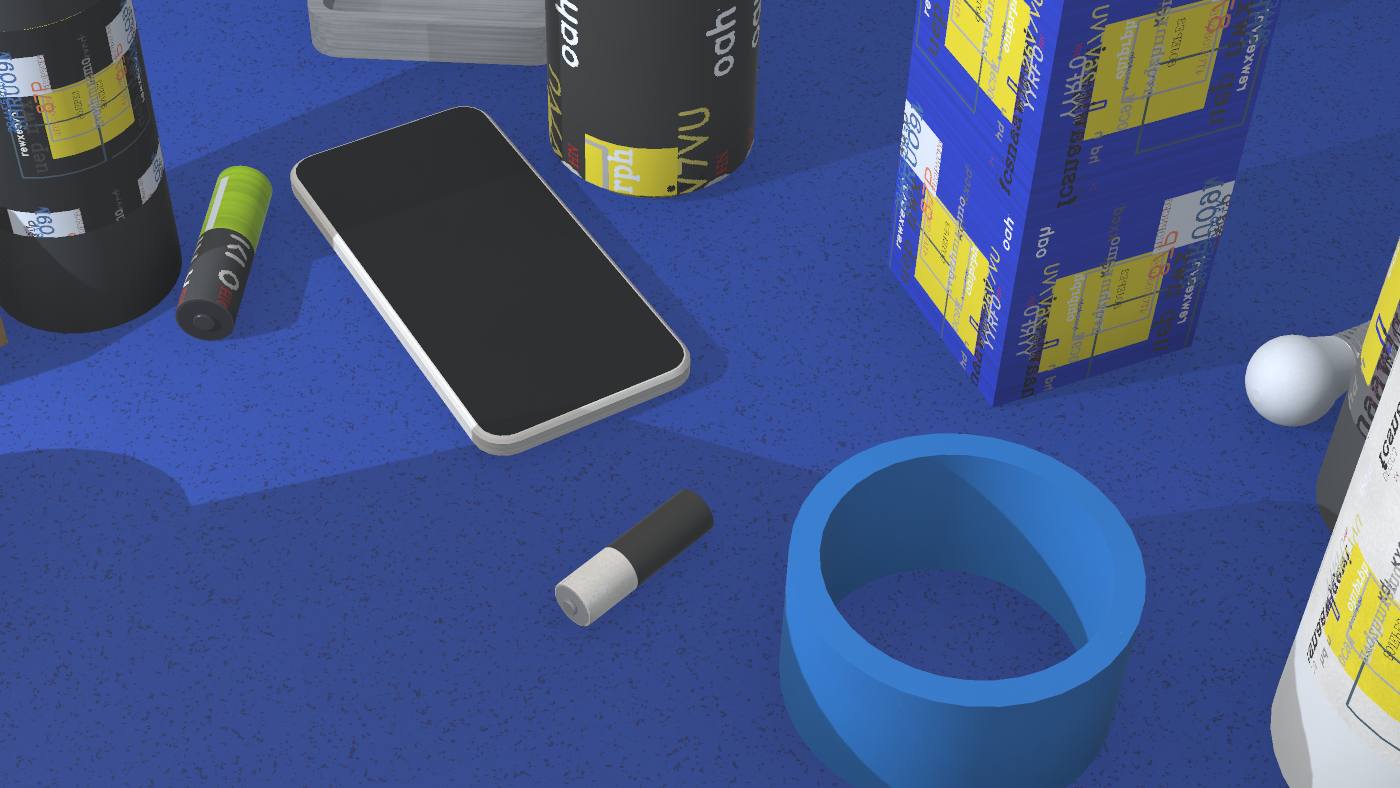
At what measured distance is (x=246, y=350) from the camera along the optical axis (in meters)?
0.666

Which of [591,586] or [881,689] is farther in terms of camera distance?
[591,586]

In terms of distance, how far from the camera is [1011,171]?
1.974 ft

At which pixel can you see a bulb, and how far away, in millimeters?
(1302,375), 635 millimeters

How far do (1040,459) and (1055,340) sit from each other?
0.260 ft

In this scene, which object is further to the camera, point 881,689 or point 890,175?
point 890,175

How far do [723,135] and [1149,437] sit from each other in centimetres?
17.3

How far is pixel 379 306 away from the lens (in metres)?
0.675

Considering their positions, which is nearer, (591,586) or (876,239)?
(591,586)

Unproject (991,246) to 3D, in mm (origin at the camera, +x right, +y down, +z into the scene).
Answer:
(86, -43, 626)

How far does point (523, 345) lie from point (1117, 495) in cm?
18.6

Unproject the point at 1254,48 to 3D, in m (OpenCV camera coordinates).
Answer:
(0.154, -0.096, 0.593)

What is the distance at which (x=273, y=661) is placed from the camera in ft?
1.908

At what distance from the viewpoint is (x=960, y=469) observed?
0.581 meters

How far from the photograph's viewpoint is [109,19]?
0.607m

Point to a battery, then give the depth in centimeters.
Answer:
[634,557], 59.4 centimeters

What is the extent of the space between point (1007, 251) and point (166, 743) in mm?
271

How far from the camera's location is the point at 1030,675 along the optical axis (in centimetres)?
52.5

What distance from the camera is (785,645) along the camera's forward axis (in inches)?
22.24
